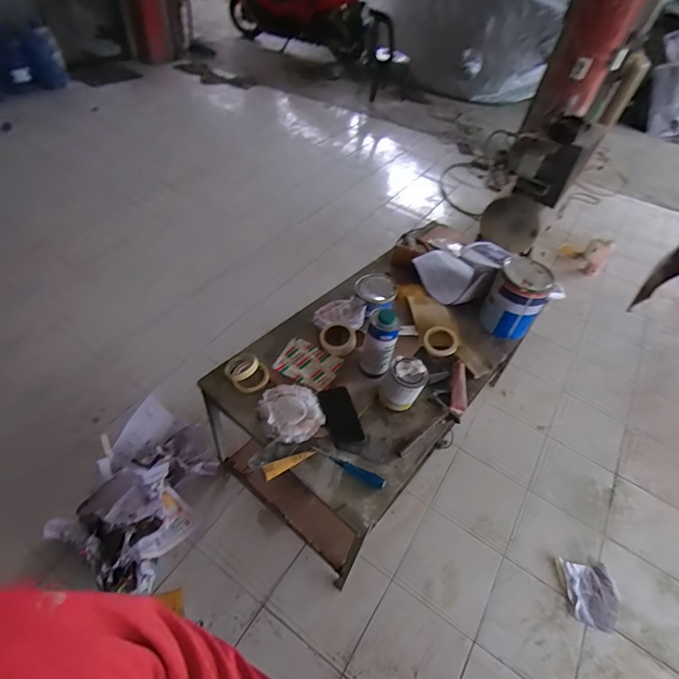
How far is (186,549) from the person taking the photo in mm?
1385

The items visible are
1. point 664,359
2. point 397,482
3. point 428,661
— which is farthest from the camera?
point 664,359

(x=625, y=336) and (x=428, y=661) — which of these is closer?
(x=428, y=661)

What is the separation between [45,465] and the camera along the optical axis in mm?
1590

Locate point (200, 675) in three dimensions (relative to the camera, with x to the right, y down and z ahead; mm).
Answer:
(-120, 289, 358)

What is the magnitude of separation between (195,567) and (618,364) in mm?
2170

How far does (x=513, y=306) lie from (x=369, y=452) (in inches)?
25.18

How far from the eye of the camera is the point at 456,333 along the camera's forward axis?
52.07 inches

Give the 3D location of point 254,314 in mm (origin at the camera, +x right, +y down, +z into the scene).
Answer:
(-444, -131, 2171)

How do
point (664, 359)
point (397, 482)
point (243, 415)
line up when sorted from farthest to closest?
point (664, 359)
point (243, 415)
point (397, 482)

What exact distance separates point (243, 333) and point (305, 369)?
0.985 metres

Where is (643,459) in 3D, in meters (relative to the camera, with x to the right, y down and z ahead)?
(1.332, 0.526, 1.827)

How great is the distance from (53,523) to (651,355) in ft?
8.968

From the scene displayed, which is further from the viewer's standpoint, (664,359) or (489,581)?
(664,359)

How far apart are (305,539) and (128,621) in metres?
1.108

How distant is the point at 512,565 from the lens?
146.5 centimetres

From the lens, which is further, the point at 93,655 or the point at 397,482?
the point at 397,482

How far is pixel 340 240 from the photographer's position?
2.628m

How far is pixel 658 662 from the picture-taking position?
1320 mm

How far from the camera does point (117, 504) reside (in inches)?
47.55

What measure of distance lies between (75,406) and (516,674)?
1.793 m

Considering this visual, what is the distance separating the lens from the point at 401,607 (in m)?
1.350

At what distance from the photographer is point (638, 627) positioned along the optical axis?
139.0cm
